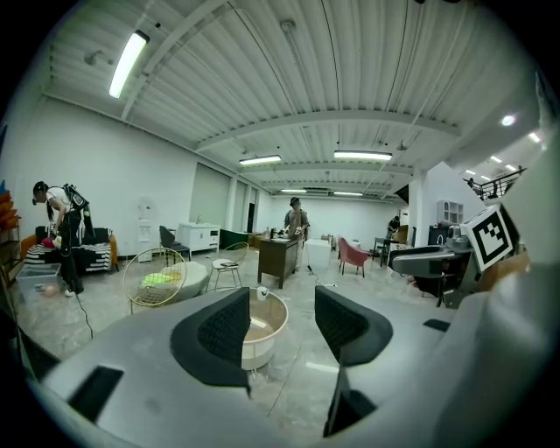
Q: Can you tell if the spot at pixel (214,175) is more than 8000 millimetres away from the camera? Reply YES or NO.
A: NO
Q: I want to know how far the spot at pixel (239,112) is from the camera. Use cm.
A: 173.6
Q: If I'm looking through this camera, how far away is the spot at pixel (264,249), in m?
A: 2.032
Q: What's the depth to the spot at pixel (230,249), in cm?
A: 391.5
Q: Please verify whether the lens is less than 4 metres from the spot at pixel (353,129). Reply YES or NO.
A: YES
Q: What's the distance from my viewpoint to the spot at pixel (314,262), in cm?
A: 321.0
